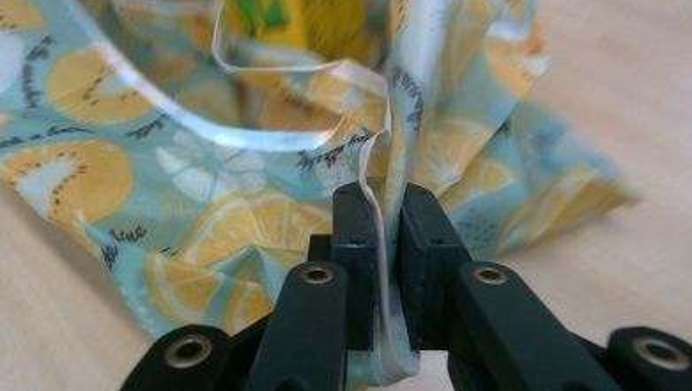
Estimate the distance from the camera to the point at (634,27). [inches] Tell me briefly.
About 8.9 inches.

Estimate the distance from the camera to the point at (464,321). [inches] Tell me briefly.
About 2.8 inches.

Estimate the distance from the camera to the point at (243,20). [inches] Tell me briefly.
About 7.1 inches.

